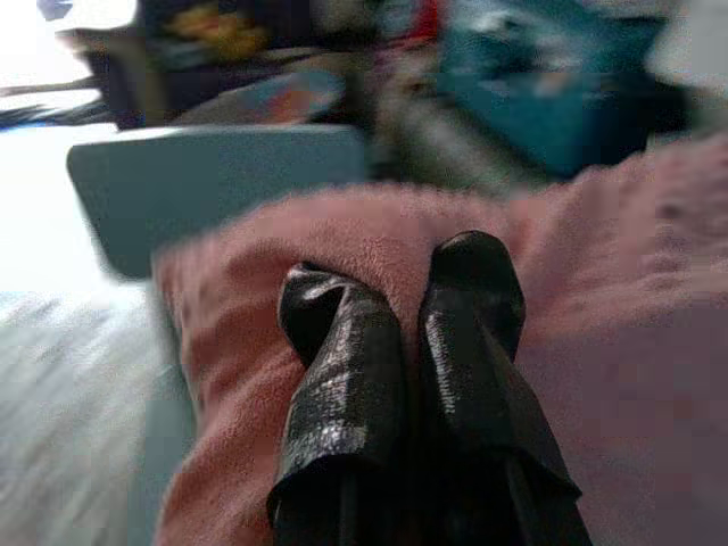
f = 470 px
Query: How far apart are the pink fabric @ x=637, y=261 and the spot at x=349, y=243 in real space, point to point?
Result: approximately 0.078 m
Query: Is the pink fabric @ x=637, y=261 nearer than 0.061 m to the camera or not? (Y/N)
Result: N
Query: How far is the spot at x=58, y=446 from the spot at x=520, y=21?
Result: approximately 1.280 m
